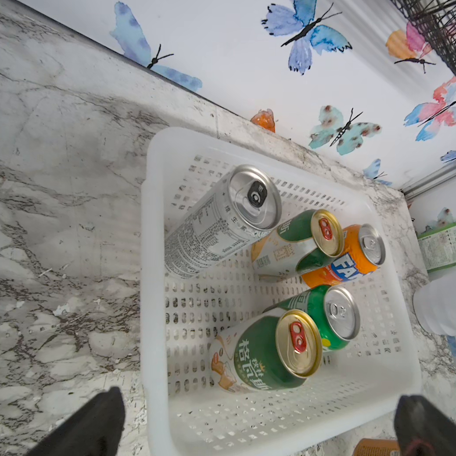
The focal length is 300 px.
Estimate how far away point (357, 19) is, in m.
0.41
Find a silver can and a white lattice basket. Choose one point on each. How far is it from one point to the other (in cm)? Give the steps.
Silver can: pixel (235, 214), depth ≈ 21.8 cm
White lattice basket: pixel (217, 433), depth ≈ 23.3 cm
Offset in the image plane ≈ 16.1 cm
Depth offset = 23.3 − 21.8 = 1.5 cm
Distance = √(offset in the image plane² + depth offset²) = √(16.1² + 1.5²) = 16.2 cm
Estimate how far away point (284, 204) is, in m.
0.39
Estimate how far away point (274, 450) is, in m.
0.22
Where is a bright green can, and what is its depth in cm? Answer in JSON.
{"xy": [326, 302], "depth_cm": 29.8}
